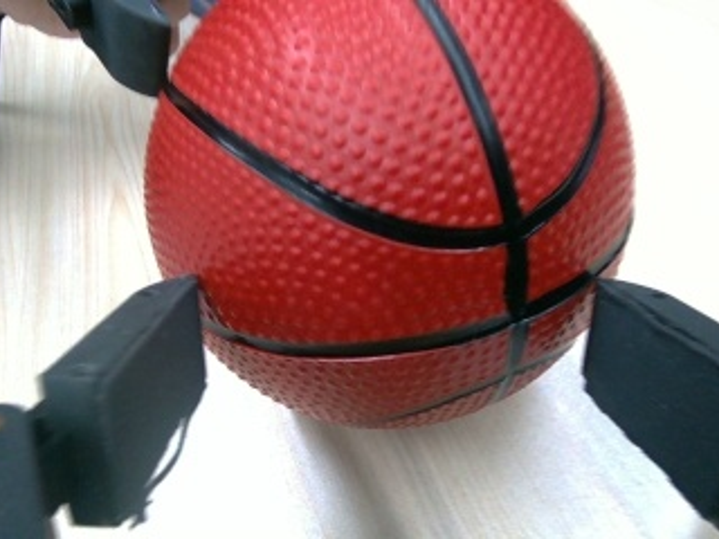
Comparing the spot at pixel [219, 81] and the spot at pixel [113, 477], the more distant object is the spot at pixel [219, 81].
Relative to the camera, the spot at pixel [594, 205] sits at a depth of 0.084 meters.
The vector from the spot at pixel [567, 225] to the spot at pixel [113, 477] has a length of 0.083 meters.
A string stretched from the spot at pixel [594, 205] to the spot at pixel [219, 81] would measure 0.072 meters.
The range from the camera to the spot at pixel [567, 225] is 0.090 meters.
